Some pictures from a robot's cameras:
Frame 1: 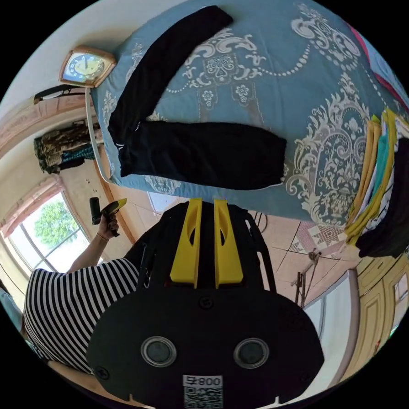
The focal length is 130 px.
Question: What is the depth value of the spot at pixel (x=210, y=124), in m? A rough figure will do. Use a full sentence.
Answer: The camera is separated from the spot at pixel (x=210, y=124) by 0.32 m.

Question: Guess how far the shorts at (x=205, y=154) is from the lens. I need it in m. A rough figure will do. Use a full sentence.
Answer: The estimated depth of the shorts at (x=205, y=154) from the camera is 0.37 m.

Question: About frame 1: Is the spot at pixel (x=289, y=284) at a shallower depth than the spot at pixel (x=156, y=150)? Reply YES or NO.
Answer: NO.

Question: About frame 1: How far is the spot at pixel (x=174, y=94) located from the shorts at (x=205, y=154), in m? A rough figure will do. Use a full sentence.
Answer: Between the spot at pixel (x=174, y=94) and the shorts at (x=205, y=154), the distance is 0.24 m.

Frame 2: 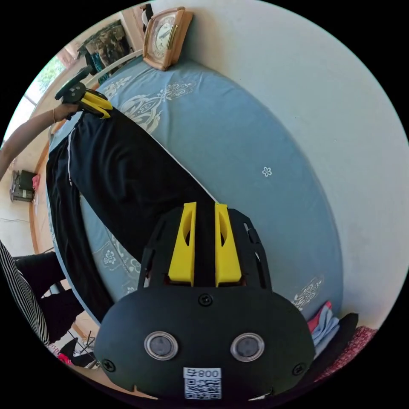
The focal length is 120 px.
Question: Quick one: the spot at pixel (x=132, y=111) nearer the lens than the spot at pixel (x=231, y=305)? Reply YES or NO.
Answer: NO.

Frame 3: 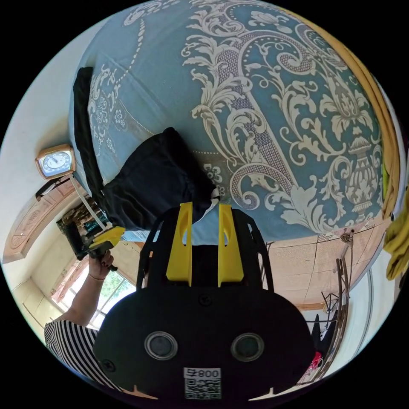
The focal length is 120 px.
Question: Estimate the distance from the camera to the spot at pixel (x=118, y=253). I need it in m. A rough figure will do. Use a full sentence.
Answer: The image puts the spot at pixel (x=118, y=253) at a depth of 2.27 m.

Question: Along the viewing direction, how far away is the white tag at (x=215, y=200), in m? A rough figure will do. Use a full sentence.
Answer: The z-distance from the camera to the white tag at (x=215, y=200) is 0.17 m.

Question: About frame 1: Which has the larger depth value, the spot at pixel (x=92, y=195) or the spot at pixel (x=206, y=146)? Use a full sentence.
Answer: Of the spot at pixel (x=92, y=195) and the spot at pixel (x=206, y=146), the one sitting further away is the spot at pixel (x=92, y=195).

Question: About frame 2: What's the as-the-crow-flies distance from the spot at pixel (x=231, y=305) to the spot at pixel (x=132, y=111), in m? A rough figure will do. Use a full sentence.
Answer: Taking depth into account, the spot at pixel (x=231, y=305) and the spot at pixel (x=132, y=111) are 0.43 m apart.

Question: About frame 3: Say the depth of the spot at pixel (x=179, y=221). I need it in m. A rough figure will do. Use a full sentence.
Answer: In camera coordinates, the spot at pixel (x=179, y=221) has a depth of 0.09 m.

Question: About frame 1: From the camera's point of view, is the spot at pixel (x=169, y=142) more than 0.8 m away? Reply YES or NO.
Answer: NO.

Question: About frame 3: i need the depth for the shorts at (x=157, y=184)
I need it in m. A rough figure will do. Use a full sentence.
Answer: The distance from the camera to the shorts at (x=157, y=184) is 0.20 m.

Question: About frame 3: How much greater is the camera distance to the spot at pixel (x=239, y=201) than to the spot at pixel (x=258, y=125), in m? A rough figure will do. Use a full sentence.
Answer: Seen from the camera, the spot at pixel (x=239, y=201) lies further off than the spot at pixel (x=258, y=125) by about 0.07 m.

